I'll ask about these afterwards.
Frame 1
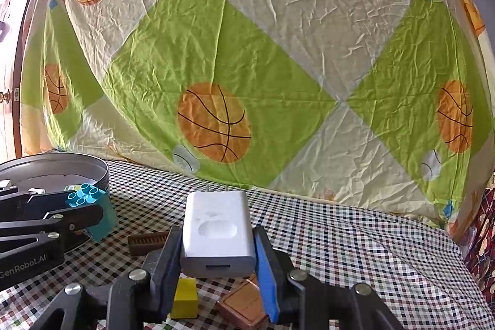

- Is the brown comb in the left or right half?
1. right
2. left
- 2.
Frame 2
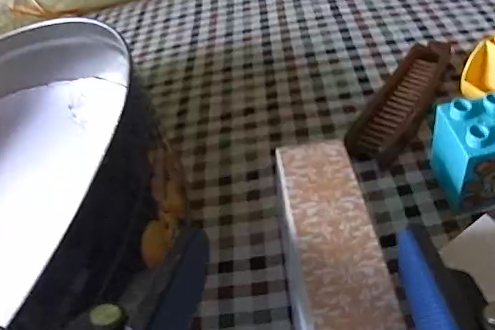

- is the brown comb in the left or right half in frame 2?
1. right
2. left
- 1.
